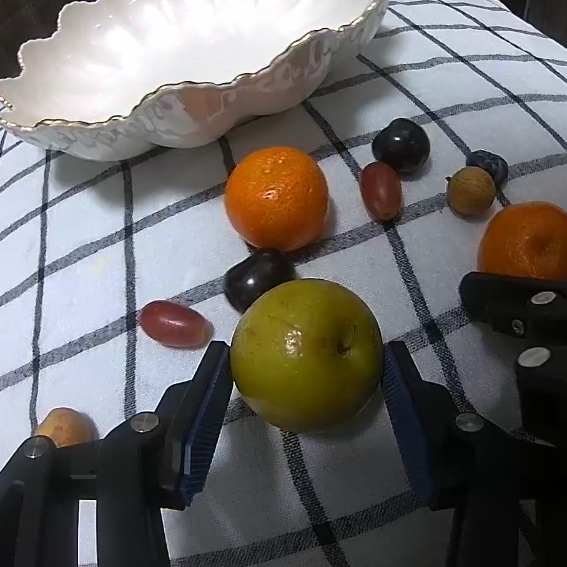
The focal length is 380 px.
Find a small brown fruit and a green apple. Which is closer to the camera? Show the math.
Small brown fruit: at (471, 187), depth ≈ 15.1 cm
Green apple: at (308, 345), depth ≈ 9.8 cm
Depths: 9.8 < 15.1
Closer to the camera: green apple
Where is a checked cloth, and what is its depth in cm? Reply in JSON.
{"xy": [305, 536], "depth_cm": 10.4}
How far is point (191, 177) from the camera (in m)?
0.200
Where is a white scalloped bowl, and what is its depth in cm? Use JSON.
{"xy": [204, 43], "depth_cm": 26.8}
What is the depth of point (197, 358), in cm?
14.6
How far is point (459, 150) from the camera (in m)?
0.185
